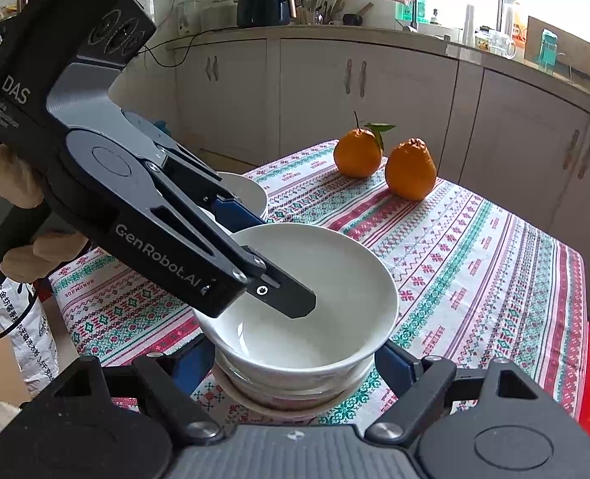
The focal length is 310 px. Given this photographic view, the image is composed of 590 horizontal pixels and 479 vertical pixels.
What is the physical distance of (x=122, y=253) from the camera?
0.088 m

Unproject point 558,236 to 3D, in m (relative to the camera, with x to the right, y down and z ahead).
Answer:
(0.914, -0.035, 0.800)

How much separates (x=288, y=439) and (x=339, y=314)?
0.421 feet

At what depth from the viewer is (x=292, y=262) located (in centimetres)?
18.9

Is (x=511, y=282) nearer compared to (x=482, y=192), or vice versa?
(x=511, y=282)

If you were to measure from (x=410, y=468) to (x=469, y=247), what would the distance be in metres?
0.396

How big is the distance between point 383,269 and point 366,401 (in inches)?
4.58

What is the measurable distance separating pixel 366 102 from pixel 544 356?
106.6 cm

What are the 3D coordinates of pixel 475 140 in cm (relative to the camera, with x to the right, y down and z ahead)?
(60.2, -34.5, 88.7)

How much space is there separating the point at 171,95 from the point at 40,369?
5.438 feet

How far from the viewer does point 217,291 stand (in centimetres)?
10.5

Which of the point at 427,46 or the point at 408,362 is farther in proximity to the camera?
the point at 427,46

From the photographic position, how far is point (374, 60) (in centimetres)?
97.4

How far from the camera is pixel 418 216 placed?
0.426 meters

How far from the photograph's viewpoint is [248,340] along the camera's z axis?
0.168 m

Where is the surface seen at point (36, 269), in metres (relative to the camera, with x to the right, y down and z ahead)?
(-0.143, 0.012, 0.129)

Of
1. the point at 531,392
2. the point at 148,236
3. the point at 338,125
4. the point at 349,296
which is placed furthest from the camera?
the point at 338,125

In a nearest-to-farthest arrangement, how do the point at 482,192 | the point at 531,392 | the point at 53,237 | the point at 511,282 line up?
the point at 531,392 < the point at 53,237 < the point at 511,282 < the point at 482,192

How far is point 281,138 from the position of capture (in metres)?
1.438

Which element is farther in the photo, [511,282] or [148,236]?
[511,282]

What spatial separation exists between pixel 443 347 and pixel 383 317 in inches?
5.94

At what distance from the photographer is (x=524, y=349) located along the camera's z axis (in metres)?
0.240

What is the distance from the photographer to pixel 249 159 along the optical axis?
1654 mm
